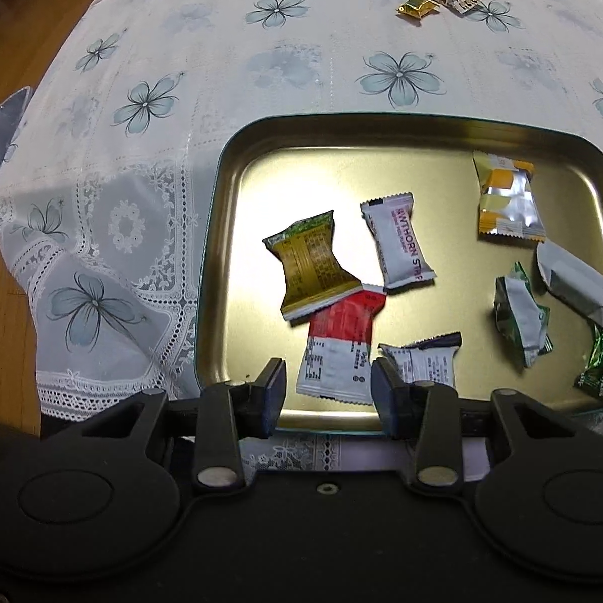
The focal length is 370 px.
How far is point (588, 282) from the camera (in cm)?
21.4
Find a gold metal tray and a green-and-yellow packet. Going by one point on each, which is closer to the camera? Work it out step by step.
Gold metal tray: pixel (225, 193), depth: about 26.0 cm
Green-and-yellow packet: pixel (311, 264), depth: about 22.6 cm
Depths: 22.6 < 26.0
Closer: green-and-yellow packet
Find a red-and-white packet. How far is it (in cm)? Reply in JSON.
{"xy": [340, 348], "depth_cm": 22.8}
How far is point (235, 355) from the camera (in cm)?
24.1
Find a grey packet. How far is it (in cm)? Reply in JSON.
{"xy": [576, 279], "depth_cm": 21.6}
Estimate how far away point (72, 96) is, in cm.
34.0
